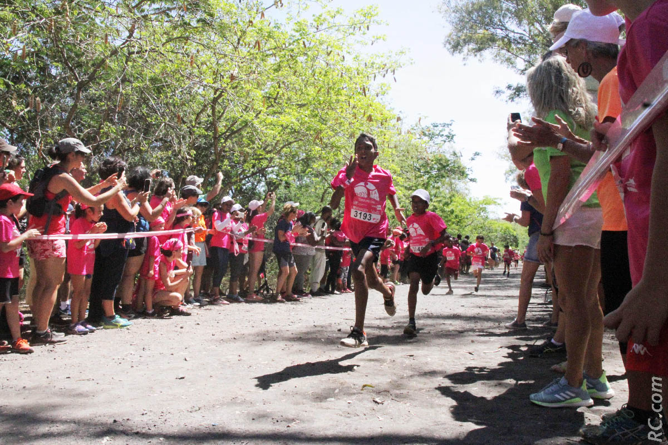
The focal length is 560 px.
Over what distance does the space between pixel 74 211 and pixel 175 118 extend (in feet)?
24.2

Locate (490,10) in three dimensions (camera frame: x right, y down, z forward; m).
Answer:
(6.28, -8.48, 22.50)

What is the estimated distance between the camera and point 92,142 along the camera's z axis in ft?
50.9

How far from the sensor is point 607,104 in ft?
9.27

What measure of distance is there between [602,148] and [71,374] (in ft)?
14.0

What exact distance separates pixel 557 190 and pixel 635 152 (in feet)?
6.50

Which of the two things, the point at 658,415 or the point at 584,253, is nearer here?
the point at 658,415

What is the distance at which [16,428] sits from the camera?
3166mm

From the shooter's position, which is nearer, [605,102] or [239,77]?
[605,102]

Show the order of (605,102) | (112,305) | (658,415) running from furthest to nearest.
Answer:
(112,305) > (605,102) > (658,415)

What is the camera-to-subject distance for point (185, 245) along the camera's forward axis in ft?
30.1

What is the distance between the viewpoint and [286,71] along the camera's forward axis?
57.0 ft

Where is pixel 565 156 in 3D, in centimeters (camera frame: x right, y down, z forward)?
(147, -42, 355)

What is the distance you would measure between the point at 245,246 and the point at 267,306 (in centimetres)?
166

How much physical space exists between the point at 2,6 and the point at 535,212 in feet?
33.1

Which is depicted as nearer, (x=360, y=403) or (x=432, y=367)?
(x=360, y=403)

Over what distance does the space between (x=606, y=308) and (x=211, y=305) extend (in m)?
8.63

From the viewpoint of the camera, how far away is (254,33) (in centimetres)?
1828

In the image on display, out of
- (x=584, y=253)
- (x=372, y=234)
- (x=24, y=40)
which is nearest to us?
(x=584, y=253)

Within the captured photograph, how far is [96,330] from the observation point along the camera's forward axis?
6.95m

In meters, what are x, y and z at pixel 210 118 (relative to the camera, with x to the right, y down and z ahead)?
(-4.18, -3.52, 18.94)

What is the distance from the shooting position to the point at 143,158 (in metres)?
16.1

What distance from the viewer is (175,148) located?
13016 millimetres
